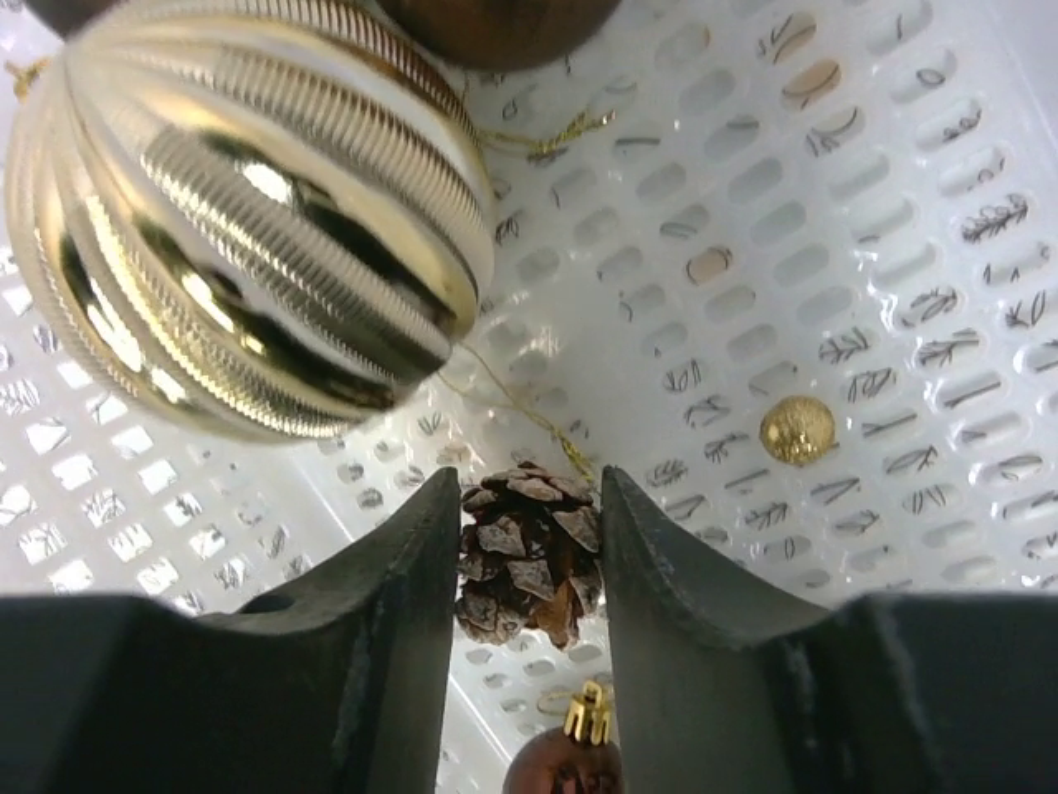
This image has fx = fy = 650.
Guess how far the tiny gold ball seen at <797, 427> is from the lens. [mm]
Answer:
About 137 millimeters.
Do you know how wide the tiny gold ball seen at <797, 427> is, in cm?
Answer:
About 1.5 centimeters.
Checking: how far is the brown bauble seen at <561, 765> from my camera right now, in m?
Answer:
About 0.167 meters.
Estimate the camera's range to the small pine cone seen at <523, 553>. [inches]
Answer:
About 5.2 inches.
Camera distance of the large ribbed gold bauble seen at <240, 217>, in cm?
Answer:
About 8.2 centimeters.
